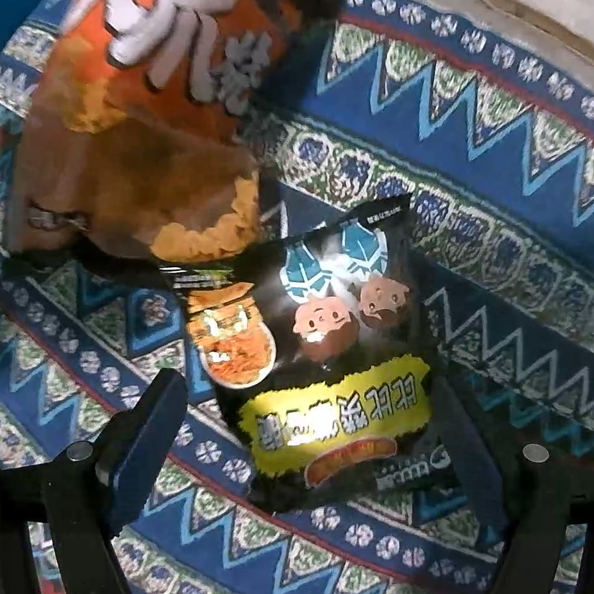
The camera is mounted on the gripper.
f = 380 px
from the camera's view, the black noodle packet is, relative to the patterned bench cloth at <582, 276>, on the left.
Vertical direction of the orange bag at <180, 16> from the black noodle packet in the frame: up
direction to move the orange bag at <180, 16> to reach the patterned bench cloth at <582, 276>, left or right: right
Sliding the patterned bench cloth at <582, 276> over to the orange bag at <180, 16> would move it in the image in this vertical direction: up.
